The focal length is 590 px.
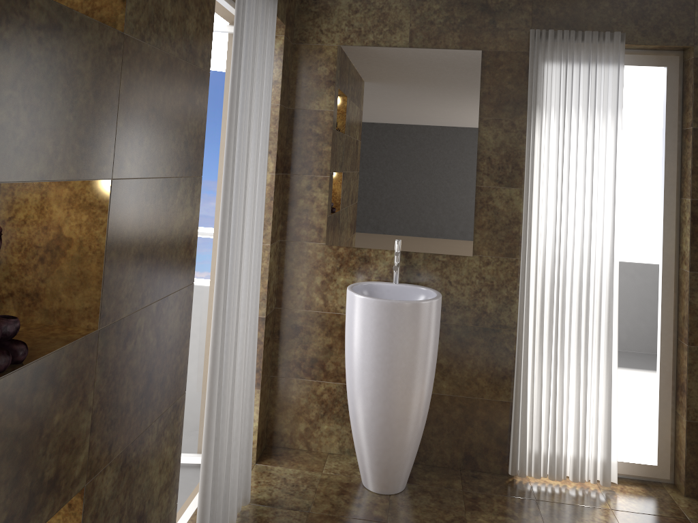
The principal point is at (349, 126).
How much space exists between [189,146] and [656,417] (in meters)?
2.74

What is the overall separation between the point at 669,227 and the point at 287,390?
2.15 m

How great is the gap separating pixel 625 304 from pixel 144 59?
5182mm

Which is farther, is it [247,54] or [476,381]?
[476,381]

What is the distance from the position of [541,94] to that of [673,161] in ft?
2.53

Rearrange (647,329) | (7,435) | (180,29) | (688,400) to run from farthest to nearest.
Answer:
(647,329) → (688,400) → (180,29) → (7,435)

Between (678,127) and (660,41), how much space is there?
0.46 metres

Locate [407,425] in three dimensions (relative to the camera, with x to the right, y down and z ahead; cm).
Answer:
(26, 135, 265)

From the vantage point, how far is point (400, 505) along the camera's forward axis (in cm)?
262

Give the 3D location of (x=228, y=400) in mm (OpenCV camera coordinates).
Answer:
(-457, 1041, 2236)

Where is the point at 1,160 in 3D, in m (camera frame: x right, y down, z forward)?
(-0.62, 0.06, 1.05)

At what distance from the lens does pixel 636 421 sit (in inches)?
148

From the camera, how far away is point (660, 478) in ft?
9.67

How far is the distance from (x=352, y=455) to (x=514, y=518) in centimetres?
85

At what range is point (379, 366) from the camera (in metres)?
2.63

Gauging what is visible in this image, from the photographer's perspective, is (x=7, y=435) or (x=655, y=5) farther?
(x=655, y=5)

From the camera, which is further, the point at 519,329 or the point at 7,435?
the point at 519,329

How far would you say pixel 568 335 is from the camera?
2.92 metres

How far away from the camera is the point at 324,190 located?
124 inches

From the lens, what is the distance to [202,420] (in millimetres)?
2903

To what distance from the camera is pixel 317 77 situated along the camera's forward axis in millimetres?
3210

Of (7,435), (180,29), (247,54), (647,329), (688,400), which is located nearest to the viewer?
(7,435)

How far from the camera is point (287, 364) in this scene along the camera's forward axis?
3.12 meters
